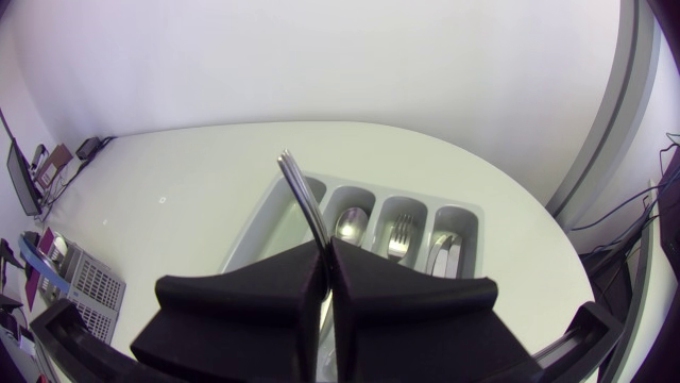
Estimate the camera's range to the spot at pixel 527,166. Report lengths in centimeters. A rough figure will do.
47 cm

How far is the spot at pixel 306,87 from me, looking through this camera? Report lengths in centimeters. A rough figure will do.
50 cm

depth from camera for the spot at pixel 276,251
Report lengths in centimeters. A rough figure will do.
32 cm

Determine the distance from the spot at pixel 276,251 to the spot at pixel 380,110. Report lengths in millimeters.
353 mm

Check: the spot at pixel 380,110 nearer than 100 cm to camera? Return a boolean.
true

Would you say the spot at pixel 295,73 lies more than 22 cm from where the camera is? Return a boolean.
true

